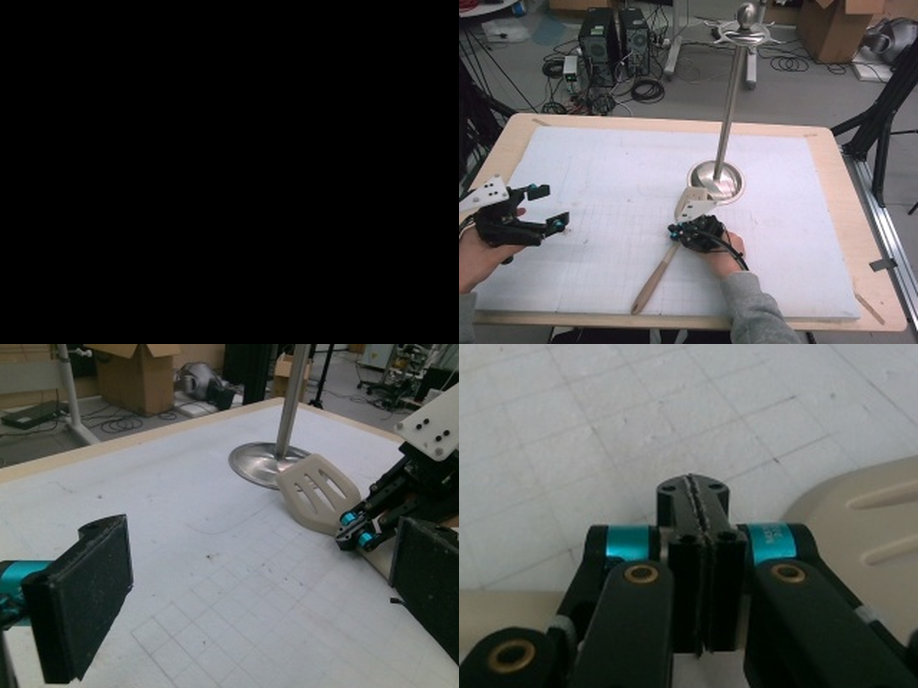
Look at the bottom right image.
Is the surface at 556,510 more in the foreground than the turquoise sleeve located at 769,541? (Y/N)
N
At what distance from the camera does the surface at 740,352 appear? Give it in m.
around 0.151 meters
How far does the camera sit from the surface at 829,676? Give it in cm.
around 5.1 centimeters
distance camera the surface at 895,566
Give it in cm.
around 9.9 centimeters
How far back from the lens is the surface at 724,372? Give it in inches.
around 5.7 inches
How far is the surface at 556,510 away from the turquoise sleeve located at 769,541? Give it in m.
around 0.062 meters
